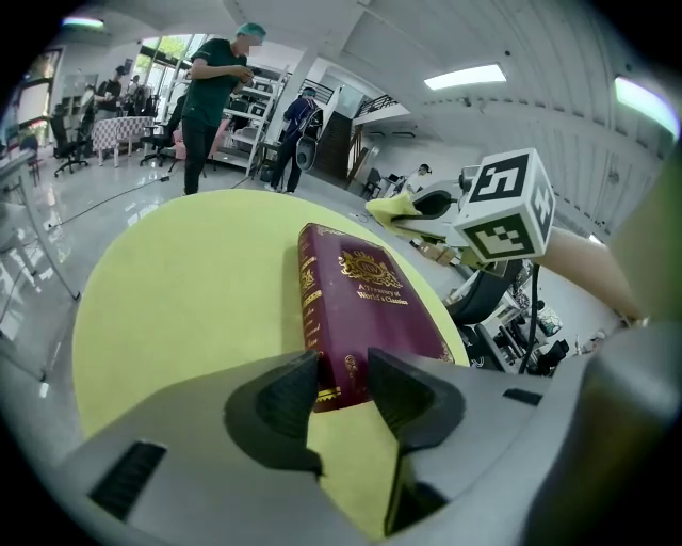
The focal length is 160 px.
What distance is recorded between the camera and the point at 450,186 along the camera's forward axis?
17.0 centimetres

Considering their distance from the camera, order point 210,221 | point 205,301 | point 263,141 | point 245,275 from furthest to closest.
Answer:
point 263,141, point 210,221, point 245,275, point 205,301

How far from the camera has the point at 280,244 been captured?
0.231 m

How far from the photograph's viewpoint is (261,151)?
229.6 cm

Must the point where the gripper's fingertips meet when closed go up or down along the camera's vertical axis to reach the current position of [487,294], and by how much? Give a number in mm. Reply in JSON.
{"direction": "down", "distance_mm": 59}

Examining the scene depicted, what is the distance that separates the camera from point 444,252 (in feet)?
11.845

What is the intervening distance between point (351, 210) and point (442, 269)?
2679mm

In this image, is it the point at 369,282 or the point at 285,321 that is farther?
the point at 369,282

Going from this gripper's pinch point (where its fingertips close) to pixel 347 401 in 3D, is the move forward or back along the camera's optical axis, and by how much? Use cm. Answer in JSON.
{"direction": "back", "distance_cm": 2.4}

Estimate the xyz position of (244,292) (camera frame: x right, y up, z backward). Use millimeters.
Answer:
(-98, -21, -149)

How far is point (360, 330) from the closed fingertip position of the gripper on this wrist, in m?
0.021

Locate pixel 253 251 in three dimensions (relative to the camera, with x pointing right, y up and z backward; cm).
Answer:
(-11.5, 2.8, -19.5)

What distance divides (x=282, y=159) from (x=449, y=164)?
363.7 cm

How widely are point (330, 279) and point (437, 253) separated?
4200 mm

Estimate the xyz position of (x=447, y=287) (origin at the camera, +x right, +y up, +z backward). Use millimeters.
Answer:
(2115, -297, -2845)

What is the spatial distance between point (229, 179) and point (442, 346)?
2.912m

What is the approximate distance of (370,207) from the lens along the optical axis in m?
0.229

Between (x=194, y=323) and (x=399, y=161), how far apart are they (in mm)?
5853

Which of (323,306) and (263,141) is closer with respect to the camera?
(323,306)

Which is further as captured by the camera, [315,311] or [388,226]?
[388,226]

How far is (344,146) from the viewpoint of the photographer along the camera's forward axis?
496.7 centimetres

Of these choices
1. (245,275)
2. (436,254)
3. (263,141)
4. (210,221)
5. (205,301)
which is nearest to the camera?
(205,301)

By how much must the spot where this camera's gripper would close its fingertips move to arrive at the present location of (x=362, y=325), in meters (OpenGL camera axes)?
(0.011, 0.008, -0.022)

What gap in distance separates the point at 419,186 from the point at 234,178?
413.3 centimetres

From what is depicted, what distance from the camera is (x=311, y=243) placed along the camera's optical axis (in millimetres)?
194

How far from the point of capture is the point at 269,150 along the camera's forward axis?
2.409 m

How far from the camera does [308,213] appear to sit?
35.9 cm
